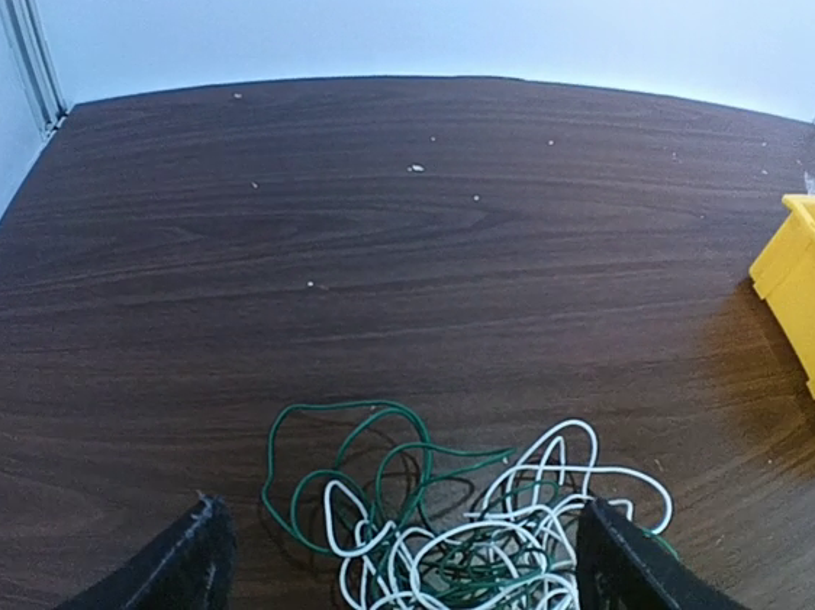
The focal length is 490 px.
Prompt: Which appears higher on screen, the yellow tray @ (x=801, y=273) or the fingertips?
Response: the yellow tray @ (x=801, y=273)

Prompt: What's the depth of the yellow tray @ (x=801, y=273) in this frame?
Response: 266 mm

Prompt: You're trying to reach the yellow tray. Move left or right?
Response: right

